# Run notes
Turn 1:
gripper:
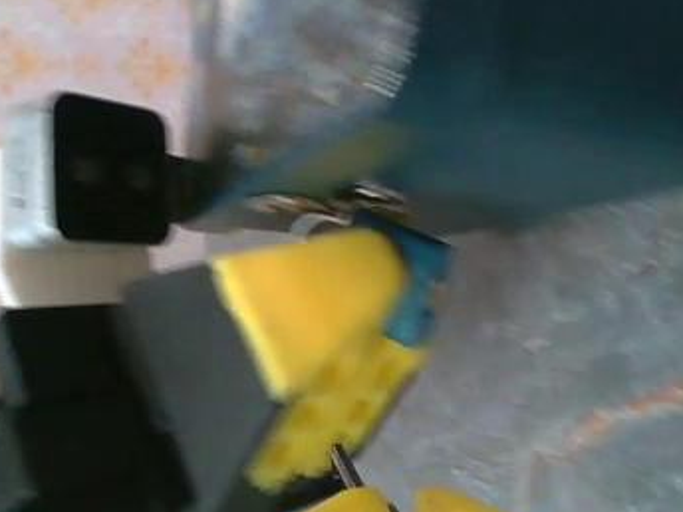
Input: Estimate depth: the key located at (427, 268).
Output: About 16.9 centimeters.
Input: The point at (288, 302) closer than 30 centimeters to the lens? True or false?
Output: True.
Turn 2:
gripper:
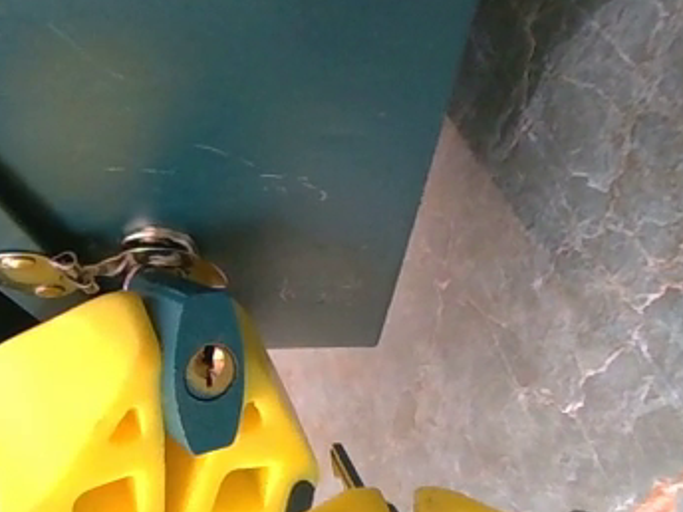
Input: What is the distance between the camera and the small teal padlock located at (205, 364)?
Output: About 11.9 centimeters.
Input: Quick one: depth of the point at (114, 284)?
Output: About 14.1 centimeters.
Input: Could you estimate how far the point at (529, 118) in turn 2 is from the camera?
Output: About 17.5 centimeters.
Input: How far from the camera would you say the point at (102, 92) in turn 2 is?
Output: About 8.3 centimeters.
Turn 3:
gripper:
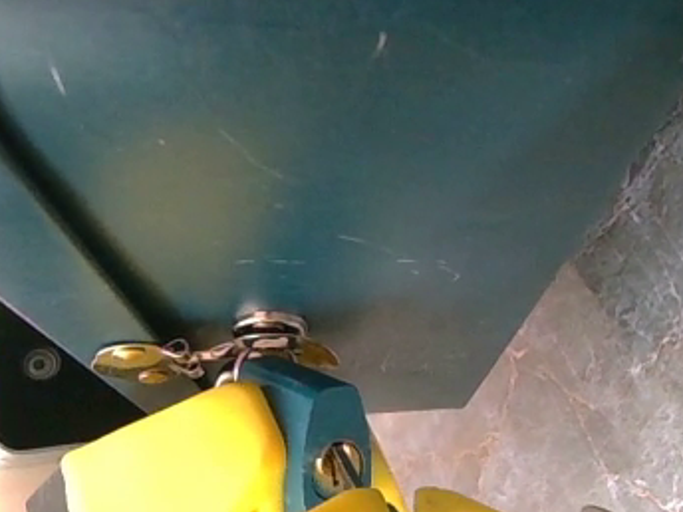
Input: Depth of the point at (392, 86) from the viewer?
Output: About 6.4 centimeters.
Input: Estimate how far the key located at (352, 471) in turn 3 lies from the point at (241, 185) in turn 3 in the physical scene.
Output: About 5.1 centimeters.
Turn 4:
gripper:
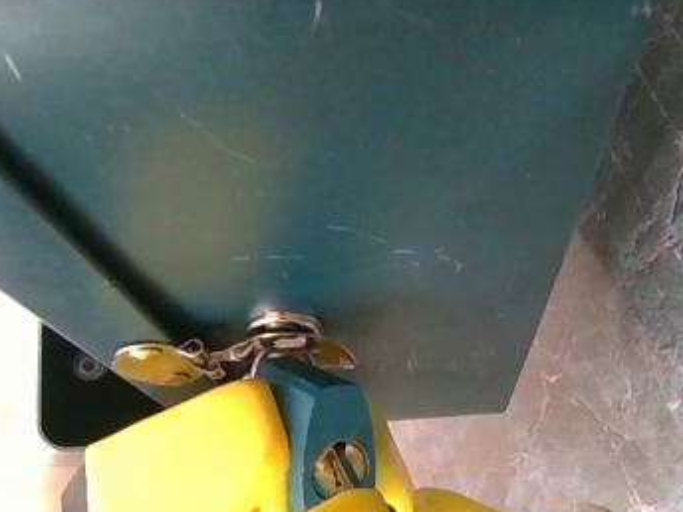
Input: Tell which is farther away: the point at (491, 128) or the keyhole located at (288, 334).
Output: The keyhole located at (288, 334).
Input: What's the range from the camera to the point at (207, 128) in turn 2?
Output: About 9.1 centimeters.
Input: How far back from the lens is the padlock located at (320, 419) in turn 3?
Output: About 11.0 centimeters.
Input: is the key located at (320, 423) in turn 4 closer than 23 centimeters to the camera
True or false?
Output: True.
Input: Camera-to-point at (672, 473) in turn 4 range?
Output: About 17.8 centimeters.
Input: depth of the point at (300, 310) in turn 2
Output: About 17.3 centimeters.
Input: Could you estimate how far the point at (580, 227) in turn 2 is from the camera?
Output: About 16.4 centimeters.
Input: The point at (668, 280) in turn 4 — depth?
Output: About 16.5 centimeters.
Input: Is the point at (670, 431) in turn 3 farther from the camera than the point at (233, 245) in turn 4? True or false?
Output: True.
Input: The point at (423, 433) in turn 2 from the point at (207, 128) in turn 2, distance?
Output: About 23.3 centimeters.
